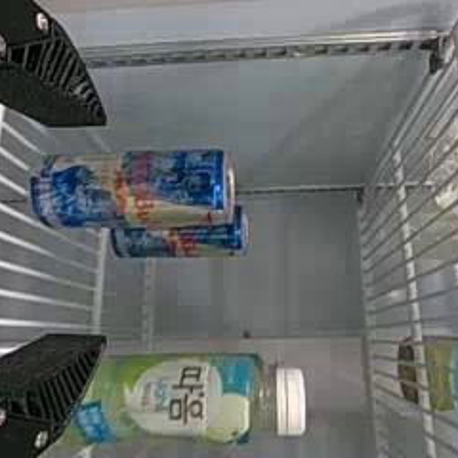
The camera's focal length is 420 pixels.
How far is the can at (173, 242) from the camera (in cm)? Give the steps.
True size ≈ 13.4 cm
Edge pixels: (115, 253), (246, 229)
Apparent size = √((246 - 115)² + (253 - 229)²) = 133 px
Depth = focal length × true size / apparent size = 420 × 13.4 / 133 = 42.3 cm
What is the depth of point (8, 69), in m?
0.125
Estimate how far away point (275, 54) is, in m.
0.287
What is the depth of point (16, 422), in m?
0.122
